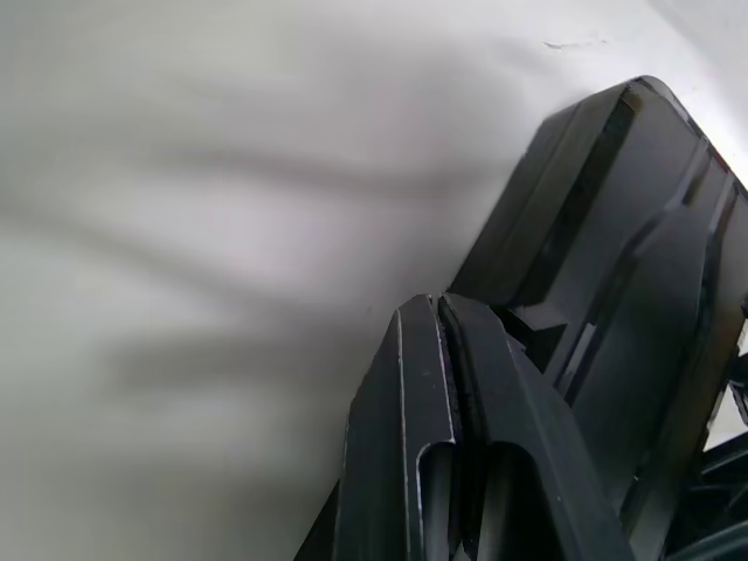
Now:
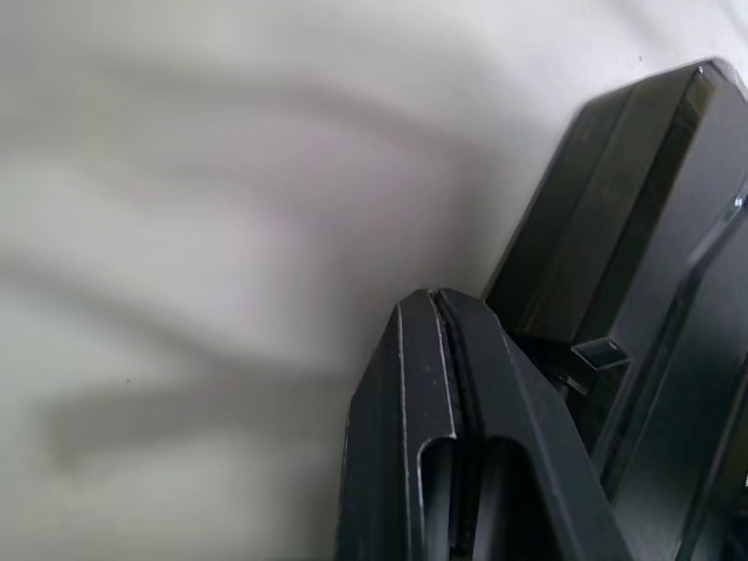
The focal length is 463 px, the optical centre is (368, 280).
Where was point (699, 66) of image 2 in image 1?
moved
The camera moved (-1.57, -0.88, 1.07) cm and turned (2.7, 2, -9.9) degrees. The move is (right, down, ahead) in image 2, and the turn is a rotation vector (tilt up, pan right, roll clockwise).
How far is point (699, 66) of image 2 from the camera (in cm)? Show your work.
In image 1: it moved, so can't triangulate
Depth ≈ 9.1 cm
